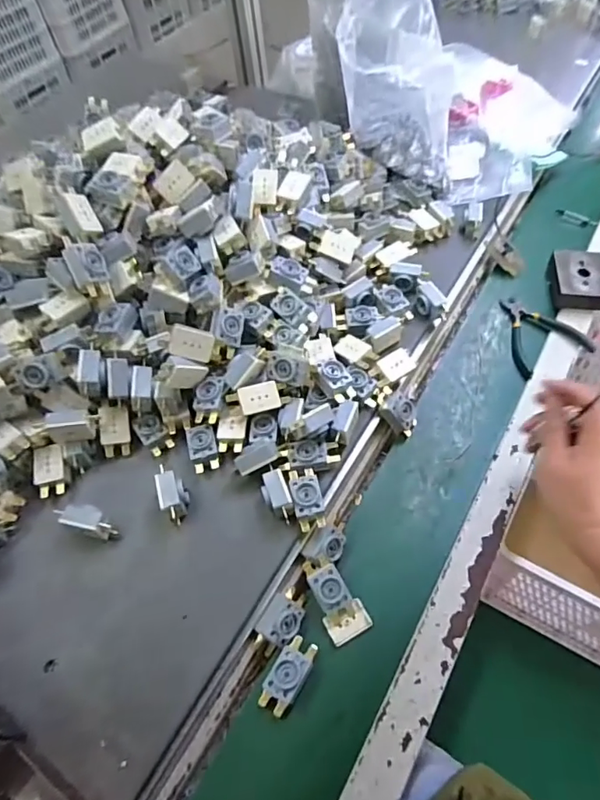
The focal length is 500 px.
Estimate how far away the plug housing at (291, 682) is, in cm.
41.7
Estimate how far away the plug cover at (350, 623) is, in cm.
44.4
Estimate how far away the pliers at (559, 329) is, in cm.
60.9
